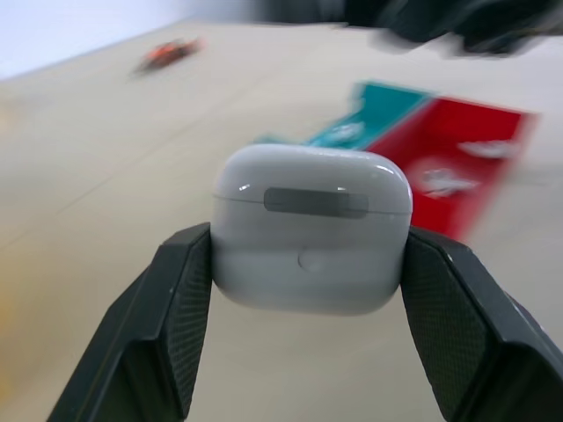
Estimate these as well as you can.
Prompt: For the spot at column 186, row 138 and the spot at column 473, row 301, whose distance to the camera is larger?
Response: spot at column 186, row 138

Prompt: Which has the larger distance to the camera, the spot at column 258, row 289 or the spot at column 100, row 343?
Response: spot at column 258, row 289

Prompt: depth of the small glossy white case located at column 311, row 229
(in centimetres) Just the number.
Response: 8.6

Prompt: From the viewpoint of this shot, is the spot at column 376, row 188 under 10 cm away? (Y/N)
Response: Y.

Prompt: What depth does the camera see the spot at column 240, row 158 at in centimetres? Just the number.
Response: 8.6

